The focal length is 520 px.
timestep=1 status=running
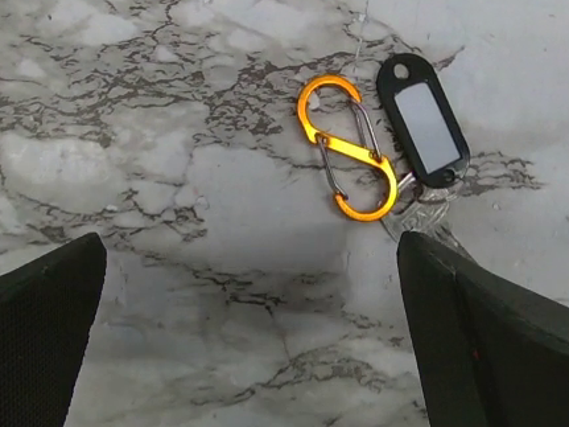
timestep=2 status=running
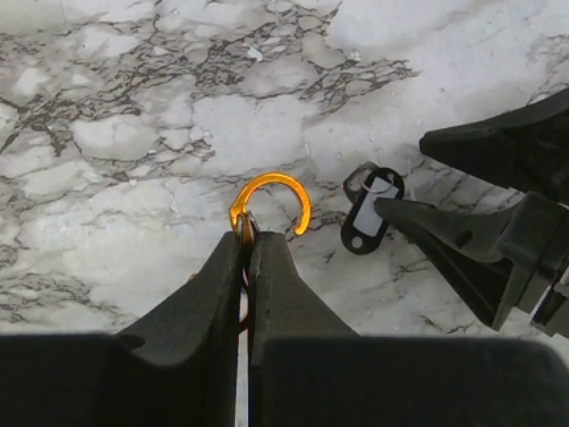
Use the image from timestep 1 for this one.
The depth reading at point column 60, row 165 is 161 millimeters.
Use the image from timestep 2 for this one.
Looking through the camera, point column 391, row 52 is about 283 millimeters away.
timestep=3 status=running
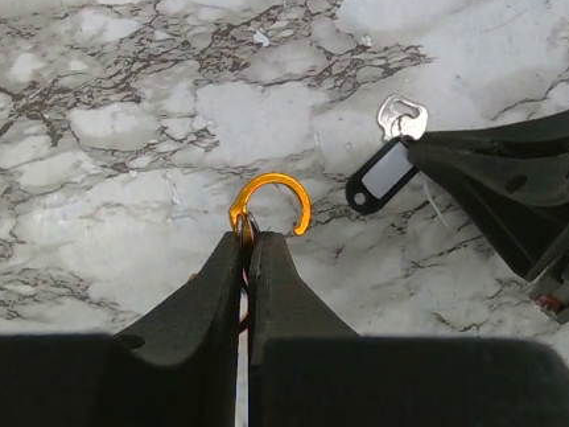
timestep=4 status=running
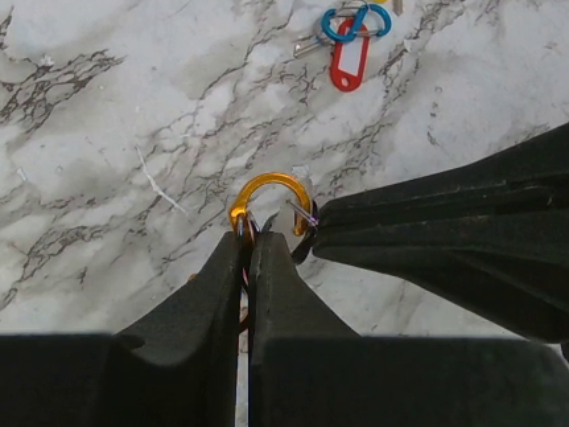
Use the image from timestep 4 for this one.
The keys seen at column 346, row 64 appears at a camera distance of 320 millimeters.
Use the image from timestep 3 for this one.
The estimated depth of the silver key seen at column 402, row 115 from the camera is 267 millimeters.
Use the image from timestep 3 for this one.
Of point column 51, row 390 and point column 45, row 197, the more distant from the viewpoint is point column 45, row 197.
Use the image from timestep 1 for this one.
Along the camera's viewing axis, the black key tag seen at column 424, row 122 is 178 millimeters out.
